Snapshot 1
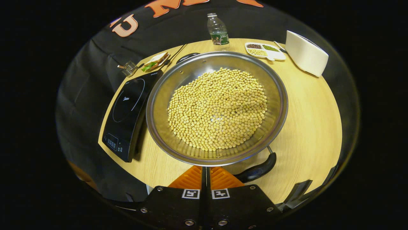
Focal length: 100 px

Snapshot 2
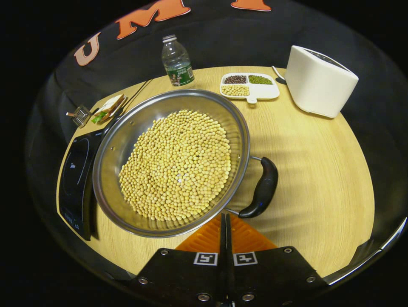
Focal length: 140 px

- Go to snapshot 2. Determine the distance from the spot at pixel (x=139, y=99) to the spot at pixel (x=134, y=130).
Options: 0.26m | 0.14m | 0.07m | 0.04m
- 0.26m
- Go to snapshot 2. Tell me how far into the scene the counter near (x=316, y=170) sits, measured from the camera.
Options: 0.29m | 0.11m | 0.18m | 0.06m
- 0.18m
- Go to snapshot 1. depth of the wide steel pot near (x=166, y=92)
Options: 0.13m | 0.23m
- 0.23m
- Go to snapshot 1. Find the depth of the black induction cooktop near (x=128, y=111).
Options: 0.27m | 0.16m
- 0.27m
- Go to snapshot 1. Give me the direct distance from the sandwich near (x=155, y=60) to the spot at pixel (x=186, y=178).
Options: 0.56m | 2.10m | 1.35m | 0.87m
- 0.56m
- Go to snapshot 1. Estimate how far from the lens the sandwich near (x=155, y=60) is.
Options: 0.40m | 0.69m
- 0.40m
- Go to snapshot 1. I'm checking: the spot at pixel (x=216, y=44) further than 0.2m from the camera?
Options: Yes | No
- Yes
